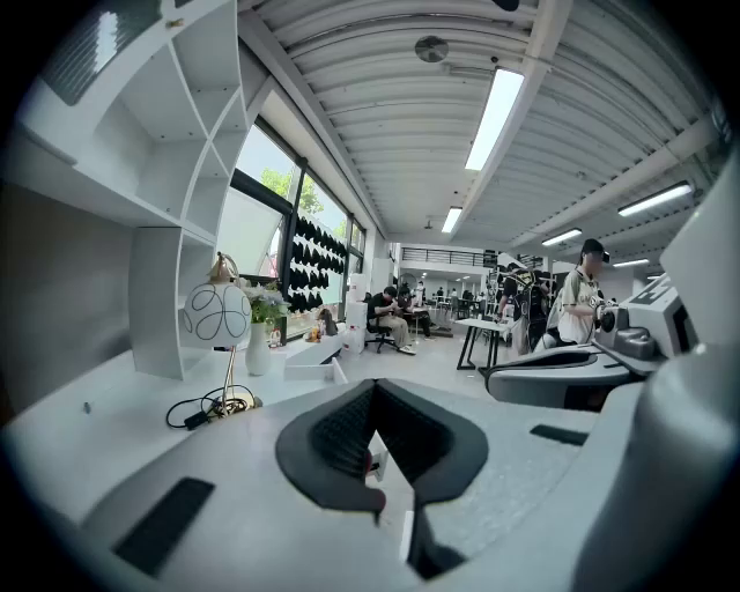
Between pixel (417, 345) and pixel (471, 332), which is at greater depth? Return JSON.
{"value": "pixel (417, 345)"}
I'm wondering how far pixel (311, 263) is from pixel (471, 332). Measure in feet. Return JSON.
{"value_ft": 8}
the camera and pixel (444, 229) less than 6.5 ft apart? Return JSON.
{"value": false}
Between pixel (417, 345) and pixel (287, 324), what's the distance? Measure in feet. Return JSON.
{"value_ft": 9}
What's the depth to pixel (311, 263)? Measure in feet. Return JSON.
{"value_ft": 8}
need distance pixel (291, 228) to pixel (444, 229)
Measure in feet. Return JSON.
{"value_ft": 11}
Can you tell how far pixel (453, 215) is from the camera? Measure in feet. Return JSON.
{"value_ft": 10}
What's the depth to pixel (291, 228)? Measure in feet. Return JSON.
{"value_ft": 6}
